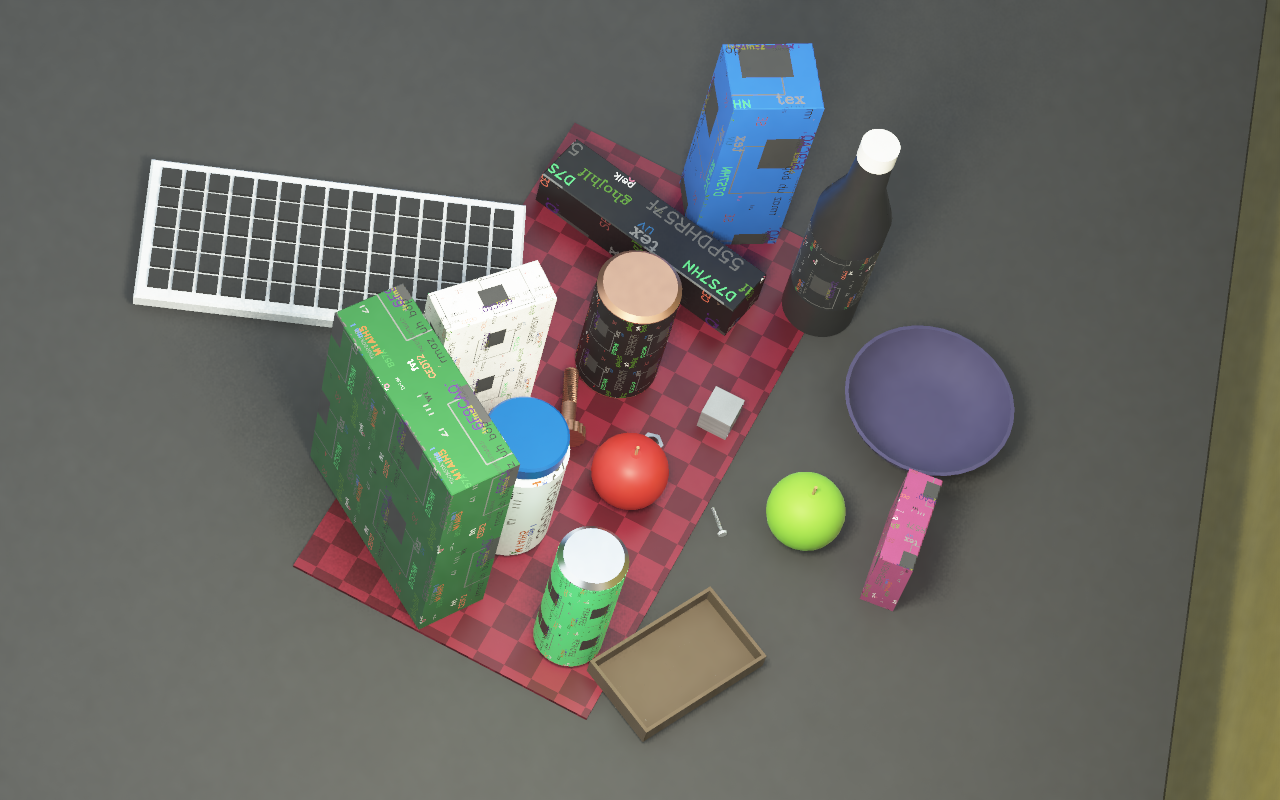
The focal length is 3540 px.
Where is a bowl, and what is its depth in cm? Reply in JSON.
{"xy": [929, 400], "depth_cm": 283.1}
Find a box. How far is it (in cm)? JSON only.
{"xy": [412, 455], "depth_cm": 251.1}
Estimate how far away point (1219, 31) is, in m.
3.076
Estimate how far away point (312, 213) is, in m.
2.805
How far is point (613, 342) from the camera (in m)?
2.713
